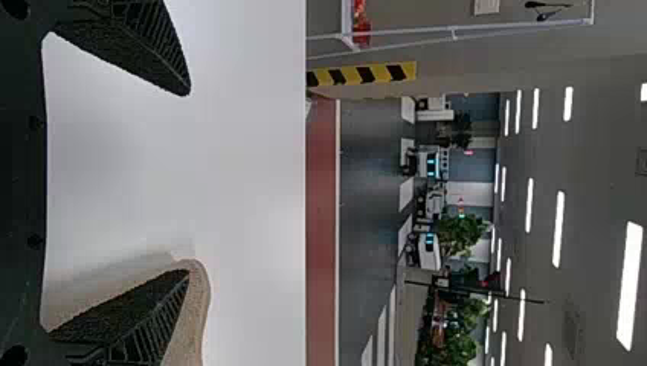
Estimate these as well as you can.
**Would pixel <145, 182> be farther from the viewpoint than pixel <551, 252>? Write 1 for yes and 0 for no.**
0

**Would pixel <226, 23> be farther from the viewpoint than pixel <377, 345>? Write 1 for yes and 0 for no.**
0

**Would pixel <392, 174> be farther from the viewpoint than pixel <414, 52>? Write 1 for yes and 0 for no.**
1

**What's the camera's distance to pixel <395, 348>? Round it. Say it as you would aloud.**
Twenty-one feet

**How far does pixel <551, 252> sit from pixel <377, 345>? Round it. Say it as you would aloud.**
Eleven feet

